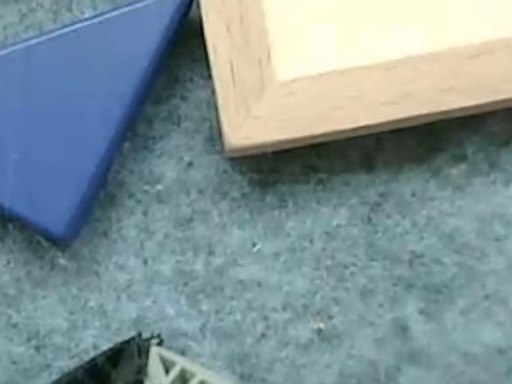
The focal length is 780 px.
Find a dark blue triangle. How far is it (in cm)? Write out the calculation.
Position in the image: (23, 116)
Opposite edges: (6, 46), (72, 238)
Span in pixels = sqrt((72 - 6)^2 + (238 - 46)^2) = 203 px
Actual span ≈ 3.3 cm
Depth = focal length * actual span / span in pixels = 780 * 3.3 / 203 = 12.7 cm
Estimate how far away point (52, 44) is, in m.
0.13
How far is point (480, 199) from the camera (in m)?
0.13
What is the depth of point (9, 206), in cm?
12.8
